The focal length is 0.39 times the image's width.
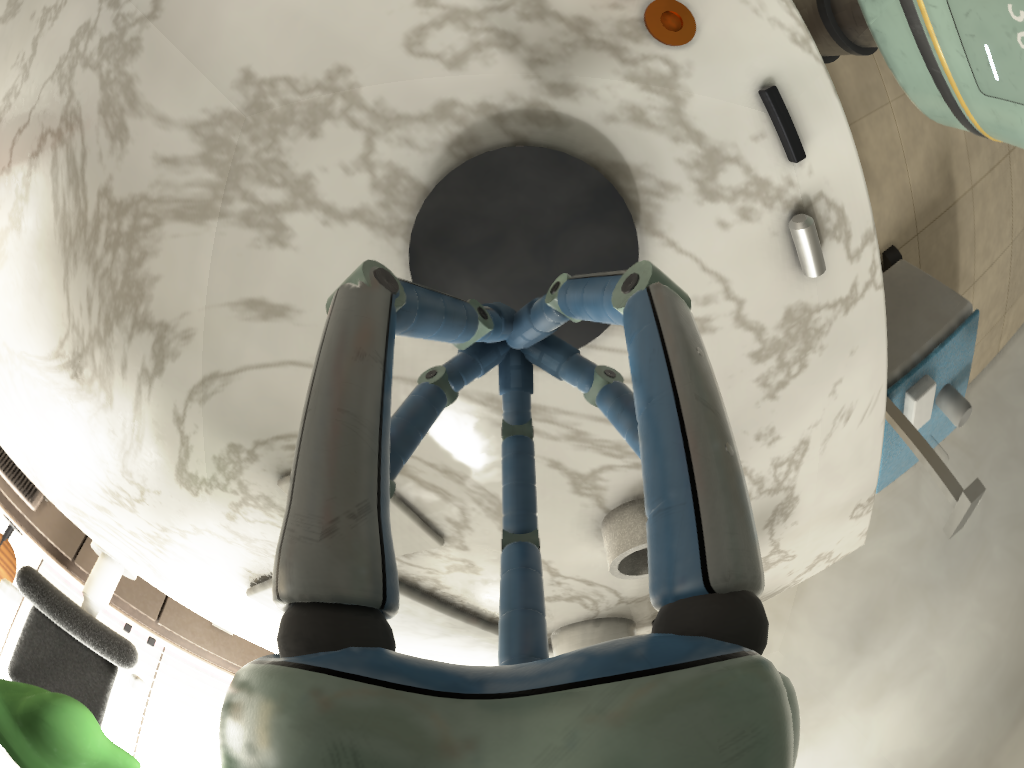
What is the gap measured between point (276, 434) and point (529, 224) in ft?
1.070

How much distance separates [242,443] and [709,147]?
0.519m

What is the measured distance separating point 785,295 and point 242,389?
1.670 feet

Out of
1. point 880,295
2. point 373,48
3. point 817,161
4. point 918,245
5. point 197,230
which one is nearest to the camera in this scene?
point 373,48

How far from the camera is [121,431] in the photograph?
0.365 m

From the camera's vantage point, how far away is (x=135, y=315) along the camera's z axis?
27.0cm

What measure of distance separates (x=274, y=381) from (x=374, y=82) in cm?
26.7

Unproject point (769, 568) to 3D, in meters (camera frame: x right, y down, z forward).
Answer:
(0.495, 0.355, 0.589)

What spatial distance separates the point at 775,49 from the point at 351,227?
0.336 meters

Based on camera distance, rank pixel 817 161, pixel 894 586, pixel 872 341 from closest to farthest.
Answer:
1. pixel 817 161
2. pixel 872 341
3. pixel 894 586

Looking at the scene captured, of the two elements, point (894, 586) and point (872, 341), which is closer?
point (872, 341)

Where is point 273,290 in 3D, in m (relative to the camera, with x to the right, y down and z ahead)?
(-0.191, -0.075, 0.270)

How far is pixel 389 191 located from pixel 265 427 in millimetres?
275

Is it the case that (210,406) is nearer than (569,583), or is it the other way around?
(210,406)

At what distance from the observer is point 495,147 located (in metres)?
0.220

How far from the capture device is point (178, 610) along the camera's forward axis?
5.783 ft

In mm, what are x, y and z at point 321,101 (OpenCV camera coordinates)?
(-125, -186, 192)

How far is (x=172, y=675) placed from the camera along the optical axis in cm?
179.1

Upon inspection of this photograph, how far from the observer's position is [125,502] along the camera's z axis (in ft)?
1.565

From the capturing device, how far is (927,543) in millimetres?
1260

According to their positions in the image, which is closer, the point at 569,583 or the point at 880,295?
the point at 880,295

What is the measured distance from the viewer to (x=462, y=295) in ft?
0.830

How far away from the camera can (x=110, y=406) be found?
33.9 centimetres
